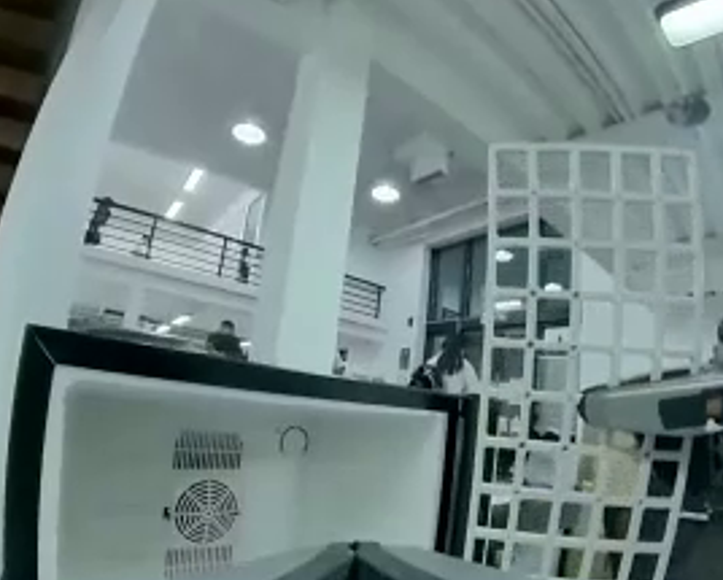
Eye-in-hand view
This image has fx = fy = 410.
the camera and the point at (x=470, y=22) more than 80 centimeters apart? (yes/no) yes
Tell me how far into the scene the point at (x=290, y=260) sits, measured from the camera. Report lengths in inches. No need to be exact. 51 inches
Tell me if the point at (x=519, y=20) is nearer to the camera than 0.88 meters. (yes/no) no
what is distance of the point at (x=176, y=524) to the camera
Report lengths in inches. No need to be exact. 16 inches
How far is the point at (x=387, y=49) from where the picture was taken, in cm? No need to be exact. 182 centimeters
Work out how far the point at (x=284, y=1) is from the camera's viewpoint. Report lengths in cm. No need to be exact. 150 centimeters
